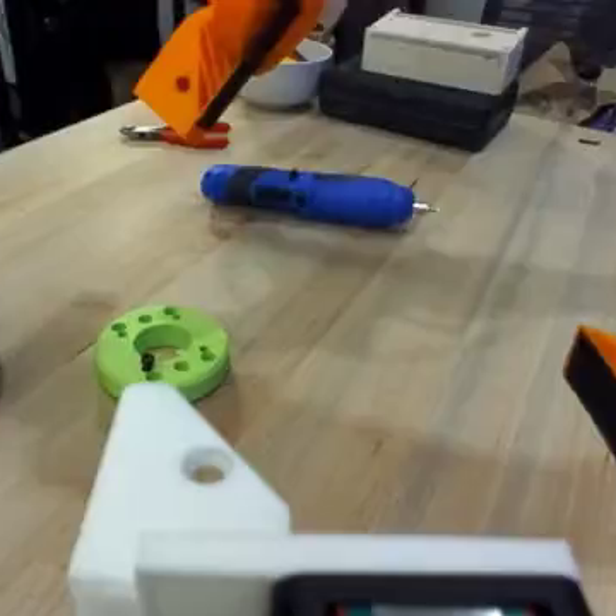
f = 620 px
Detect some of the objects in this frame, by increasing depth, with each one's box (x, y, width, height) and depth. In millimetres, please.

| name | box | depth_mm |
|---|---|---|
| green plastic ring | [94, 305, 135, 97] | 399 |
| blue electric screwdriver | [202, 164, 234, 64] | 578 |
| red pliers | [120, 123, 111, 26] | 748 |
| black case | [318, 58, 199, 94] | 755 |
| white box | [363, 9, 164, 85] | 767 |
| white bowl | [240, 39, 94, 71] | 822 |

